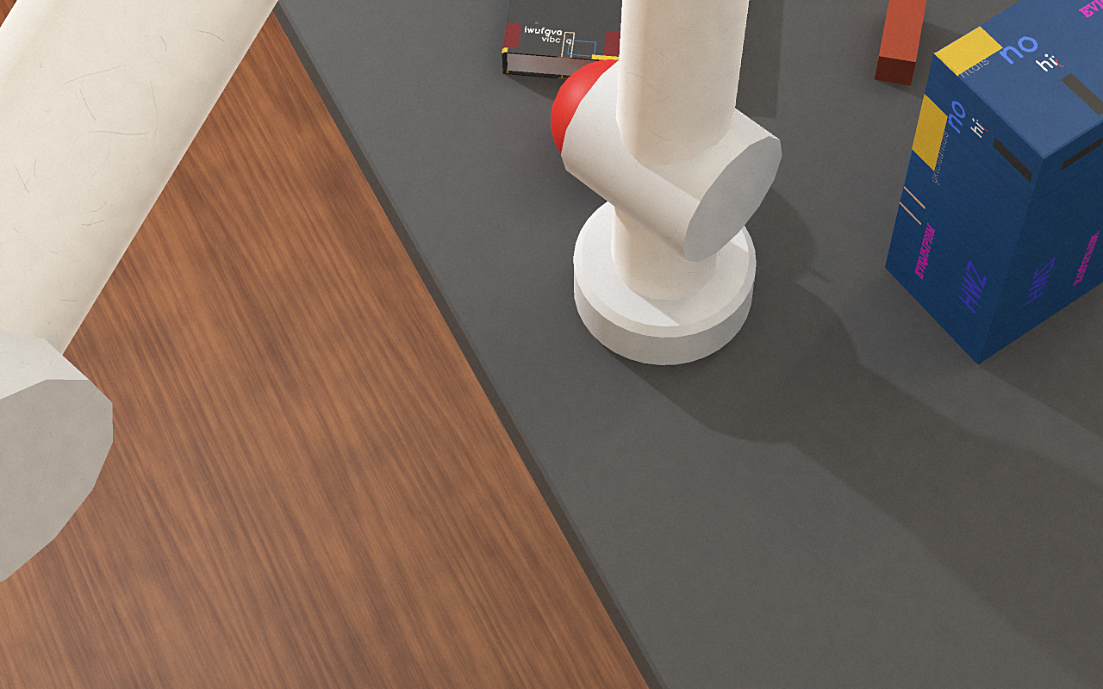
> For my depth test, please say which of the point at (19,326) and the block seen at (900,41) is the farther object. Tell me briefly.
My answer is the block seen at (900,41).
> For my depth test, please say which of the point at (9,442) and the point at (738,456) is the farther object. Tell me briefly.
My answer is the point at (738,456).
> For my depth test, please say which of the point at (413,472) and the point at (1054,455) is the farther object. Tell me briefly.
My answer is the point at (413,472).
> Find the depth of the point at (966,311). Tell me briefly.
Estimated at 104.3 cm.
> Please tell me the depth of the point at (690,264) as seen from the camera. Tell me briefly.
102.1 cm, roughly.
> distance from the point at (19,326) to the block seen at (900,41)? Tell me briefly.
Just about 73.9 cm.
